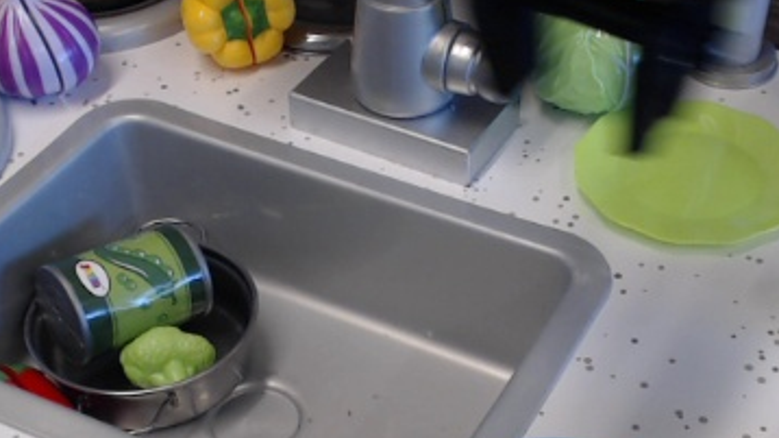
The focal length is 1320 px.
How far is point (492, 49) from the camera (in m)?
0.443
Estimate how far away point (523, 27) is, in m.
0.454
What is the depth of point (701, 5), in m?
0.386
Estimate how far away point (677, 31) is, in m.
0.390
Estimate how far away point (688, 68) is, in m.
0.422
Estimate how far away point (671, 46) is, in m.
0.391
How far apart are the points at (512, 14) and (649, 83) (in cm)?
6.5
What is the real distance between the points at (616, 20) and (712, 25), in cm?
3.1
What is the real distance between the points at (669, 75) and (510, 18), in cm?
7.0
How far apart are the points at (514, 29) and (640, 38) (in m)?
0.068
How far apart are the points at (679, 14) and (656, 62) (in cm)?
1.5
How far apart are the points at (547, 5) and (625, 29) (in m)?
0.029
